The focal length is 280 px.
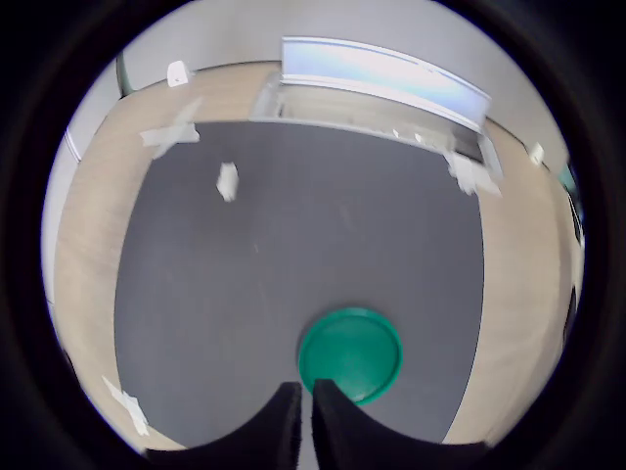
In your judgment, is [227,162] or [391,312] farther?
[227,162]

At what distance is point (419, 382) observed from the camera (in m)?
0.202

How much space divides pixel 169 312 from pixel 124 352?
0.326 feet

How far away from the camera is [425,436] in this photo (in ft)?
0.585

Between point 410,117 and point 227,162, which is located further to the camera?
point 410,117

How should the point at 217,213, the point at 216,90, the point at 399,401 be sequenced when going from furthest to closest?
the point at 216,90
the point at 217,213
the point at 399,401

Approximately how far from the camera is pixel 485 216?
10.13 inches

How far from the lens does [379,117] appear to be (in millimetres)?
322

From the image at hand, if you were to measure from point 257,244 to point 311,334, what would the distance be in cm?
8.8

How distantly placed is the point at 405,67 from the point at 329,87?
4.66 inches

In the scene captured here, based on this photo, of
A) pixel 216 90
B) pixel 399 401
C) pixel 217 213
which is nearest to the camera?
pixel 399 401

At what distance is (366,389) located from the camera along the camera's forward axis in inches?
7.83

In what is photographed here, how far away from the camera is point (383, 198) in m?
0.254

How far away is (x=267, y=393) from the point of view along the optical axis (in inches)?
7.74

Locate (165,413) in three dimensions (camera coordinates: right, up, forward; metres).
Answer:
(-0.161, -0.184, 0.172)

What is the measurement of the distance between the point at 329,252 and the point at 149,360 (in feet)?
0.708

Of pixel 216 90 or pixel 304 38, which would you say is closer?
pixel 304 38

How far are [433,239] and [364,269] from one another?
77 millimetres

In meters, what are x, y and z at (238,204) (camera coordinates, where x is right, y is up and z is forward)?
(-0.071, 0.035, 0.246)

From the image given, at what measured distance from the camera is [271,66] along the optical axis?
0.321m

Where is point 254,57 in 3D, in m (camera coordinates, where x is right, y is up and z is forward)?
(-0.089, 0.273, 0.294)

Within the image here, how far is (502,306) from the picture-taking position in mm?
225

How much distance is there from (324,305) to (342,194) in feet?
0.335
